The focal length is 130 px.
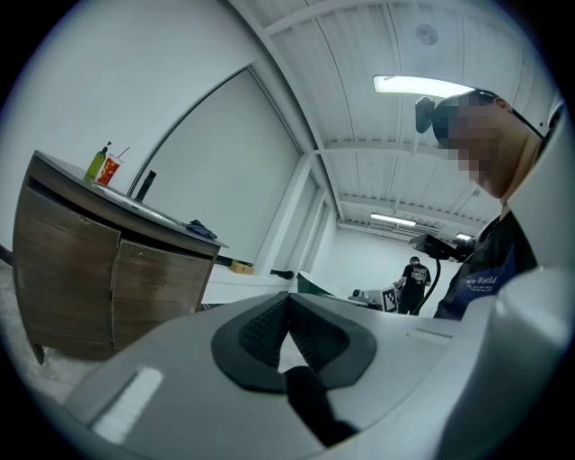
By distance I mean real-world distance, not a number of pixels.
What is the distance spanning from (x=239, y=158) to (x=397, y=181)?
305.3 cm

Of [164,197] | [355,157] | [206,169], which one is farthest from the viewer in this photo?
[355,157]

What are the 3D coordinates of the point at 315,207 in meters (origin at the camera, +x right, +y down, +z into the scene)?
(0.656, -0.488, 3.030)

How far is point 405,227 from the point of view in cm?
351.4

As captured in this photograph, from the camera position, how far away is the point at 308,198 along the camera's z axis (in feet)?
9.606

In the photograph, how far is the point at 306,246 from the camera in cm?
277.1

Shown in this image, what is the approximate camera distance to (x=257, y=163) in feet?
5.048

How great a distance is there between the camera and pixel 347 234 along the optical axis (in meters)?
4.578

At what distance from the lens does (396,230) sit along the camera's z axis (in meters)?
3.697

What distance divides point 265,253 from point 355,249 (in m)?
3.607

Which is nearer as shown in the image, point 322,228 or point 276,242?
point 276,242

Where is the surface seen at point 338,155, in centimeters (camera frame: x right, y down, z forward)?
(102.2, -145.1, 242.2)

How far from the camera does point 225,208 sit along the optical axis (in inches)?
52.01

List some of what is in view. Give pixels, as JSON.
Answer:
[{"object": "person", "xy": [414, 280]}, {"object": "cabinet", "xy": [81, 278]}]

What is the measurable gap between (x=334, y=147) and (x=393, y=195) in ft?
6.492

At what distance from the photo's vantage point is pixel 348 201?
3.532 metres

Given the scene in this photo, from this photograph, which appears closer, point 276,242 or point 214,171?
point 214,171

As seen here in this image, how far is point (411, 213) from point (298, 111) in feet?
11.261
